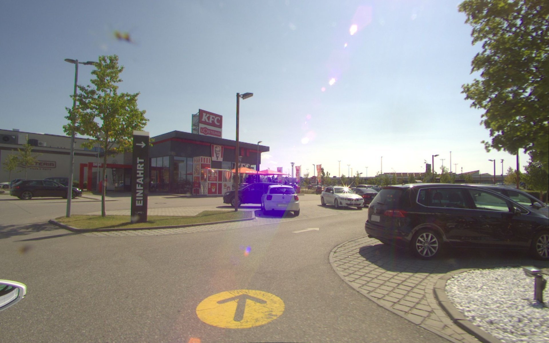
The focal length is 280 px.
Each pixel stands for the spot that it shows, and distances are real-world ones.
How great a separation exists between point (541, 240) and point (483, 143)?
4.11 meters

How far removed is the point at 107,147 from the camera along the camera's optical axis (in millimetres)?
10892

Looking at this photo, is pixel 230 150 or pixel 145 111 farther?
pixel 230 150

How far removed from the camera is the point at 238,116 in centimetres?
1444

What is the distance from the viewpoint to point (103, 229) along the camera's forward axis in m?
8.34

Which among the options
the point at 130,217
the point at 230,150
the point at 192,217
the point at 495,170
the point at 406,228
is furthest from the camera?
the point at 495,170

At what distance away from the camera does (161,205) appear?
59.3ft

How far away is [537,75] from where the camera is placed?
310 centimetres

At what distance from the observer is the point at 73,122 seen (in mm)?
10336

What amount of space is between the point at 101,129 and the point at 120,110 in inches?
64.3

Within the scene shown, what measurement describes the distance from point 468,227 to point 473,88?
313cm

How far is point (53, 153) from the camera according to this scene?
50.3 m

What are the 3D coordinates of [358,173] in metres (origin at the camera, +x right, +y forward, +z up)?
(16.81, 56.38, 0.60)

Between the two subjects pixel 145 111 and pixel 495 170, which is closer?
pixel 145 111

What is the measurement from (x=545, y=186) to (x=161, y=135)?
36.8 metres

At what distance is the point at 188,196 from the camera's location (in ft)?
87.0

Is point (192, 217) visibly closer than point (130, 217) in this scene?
No

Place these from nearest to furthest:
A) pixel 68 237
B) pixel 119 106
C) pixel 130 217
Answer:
pixel 68 237 < pixel 119 106 < pixel 130 217

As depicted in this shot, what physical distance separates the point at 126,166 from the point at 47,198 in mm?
16137

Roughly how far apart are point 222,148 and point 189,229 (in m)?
28.0

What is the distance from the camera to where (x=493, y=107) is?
371 centimetres

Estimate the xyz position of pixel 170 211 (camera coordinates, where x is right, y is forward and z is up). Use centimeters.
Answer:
(-540, 1456, -174)

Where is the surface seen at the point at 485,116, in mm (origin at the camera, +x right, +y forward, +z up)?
(2916, 3894, 799)
